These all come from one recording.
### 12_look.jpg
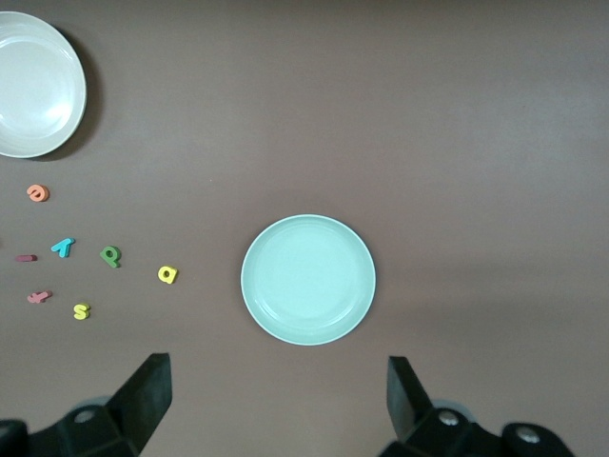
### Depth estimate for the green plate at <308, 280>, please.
56.4 centimeters

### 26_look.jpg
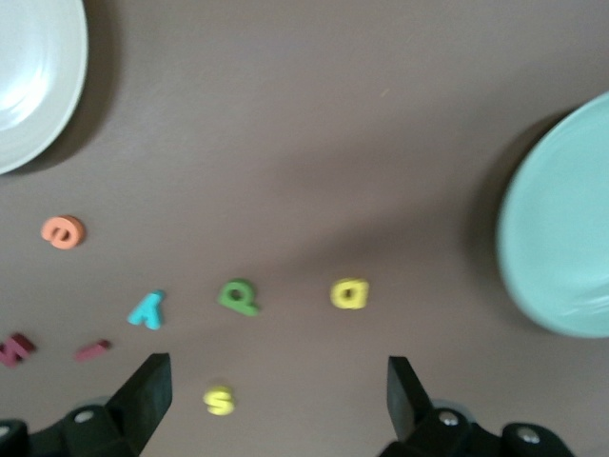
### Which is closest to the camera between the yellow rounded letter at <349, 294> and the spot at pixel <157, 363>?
the spot at pixel <157, 363>

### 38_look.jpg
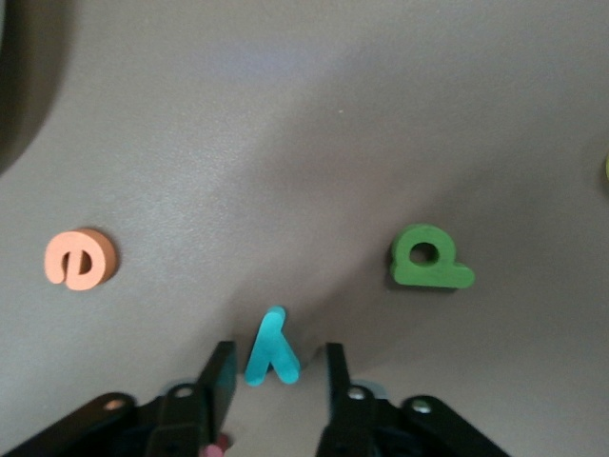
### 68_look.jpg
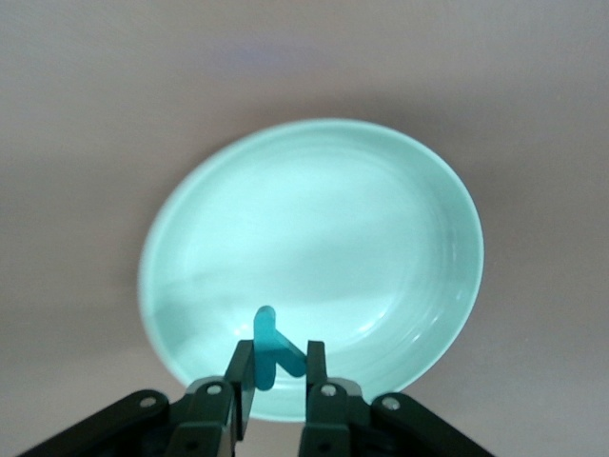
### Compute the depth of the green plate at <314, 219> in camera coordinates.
21.7 centimeters

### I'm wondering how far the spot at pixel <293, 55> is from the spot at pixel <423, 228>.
12.6 centimeters

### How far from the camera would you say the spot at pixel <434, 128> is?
21.3 centimeters

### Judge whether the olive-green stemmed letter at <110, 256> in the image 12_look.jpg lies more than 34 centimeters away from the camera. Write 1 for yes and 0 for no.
1

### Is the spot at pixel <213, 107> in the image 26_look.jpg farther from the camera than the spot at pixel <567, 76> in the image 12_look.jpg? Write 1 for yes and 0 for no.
0

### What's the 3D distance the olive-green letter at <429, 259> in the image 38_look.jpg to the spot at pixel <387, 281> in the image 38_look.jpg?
2.0 centimeters

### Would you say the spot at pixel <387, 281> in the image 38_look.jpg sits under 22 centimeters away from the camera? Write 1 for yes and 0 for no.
1

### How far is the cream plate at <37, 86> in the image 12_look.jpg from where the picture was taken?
53.6 centimeters

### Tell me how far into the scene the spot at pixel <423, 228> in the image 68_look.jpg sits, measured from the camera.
22.9 centimeters

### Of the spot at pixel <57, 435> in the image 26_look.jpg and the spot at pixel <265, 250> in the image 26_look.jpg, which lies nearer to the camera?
the spot at pixel <57, 435> in the image 26_look.jpg

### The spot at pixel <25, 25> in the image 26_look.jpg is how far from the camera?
24.3 centimeters

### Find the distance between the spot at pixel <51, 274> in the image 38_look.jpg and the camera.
15.3 centimeters

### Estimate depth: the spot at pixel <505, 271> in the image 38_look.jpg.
15.4 centimeters

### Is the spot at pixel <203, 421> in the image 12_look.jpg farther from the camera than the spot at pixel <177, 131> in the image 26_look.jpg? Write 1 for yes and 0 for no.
1

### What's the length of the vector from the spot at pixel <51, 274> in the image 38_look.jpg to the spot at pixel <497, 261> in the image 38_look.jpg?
18.6 centimeters

